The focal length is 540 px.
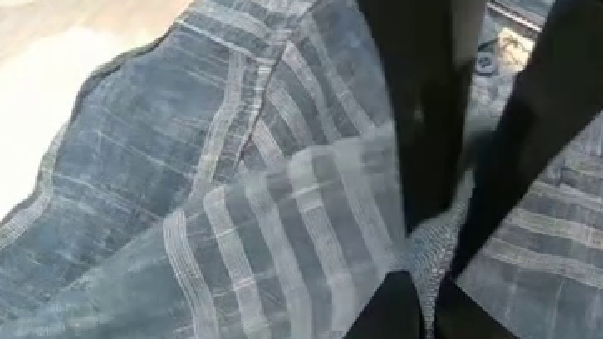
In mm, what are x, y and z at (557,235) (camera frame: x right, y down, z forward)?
(105, 27, 210)

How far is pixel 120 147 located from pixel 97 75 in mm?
36

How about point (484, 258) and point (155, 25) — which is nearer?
point (484, 258)

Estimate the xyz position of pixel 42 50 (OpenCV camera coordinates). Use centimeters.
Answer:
(-13.8, -6.3, 31.0)

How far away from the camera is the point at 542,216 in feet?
0.704

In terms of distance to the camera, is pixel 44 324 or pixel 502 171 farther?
pixel 44 324

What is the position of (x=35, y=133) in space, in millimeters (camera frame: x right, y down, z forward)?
(-130, -17, 282)

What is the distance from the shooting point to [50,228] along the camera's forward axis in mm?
227

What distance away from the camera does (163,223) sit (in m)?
0.208

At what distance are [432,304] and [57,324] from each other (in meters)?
0.155

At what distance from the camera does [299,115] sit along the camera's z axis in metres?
0.239

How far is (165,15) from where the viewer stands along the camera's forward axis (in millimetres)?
313

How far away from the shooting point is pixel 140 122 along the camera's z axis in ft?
0.787

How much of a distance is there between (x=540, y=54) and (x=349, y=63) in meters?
0.160

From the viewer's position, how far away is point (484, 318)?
79 millimetres

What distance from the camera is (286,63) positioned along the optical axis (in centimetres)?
24.5

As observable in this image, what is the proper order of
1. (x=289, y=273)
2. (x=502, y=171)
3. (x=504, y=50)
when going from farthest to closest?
1. (x=504, y=50)
2. (x=289, y=273)
3. (x=502, y=171)

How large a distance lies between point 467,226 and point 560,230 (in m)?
0.111

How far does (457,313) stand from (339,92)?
6.92 inches

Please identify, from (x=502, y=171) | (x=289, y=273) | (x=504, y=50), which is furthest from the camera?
(x=504, y=50)

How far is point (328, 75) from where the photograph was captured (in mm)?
248

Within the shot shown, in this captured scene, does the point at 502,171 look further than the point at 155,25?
No

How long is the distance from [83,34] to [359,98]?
163 mm
